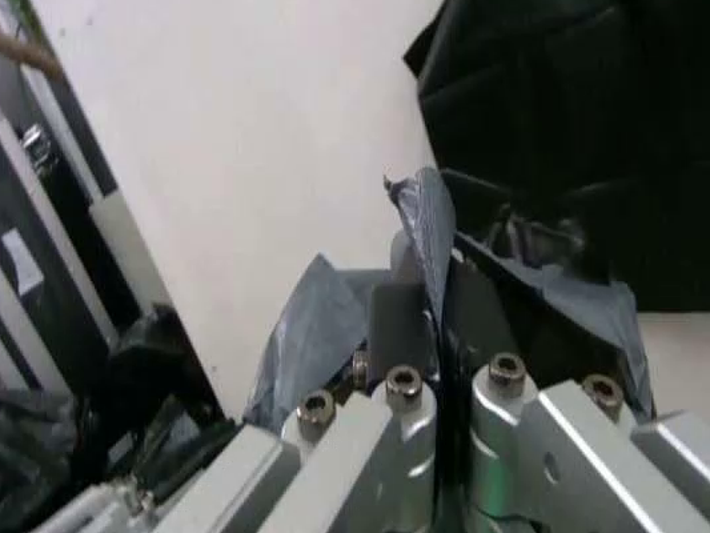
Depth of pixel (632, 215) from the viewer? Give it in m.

0.395

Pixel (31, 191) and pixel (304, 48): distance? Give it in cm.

89.4

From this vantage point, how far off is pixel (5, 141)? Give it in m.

1.017

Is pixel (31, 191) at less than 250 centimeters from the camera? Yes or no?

yes

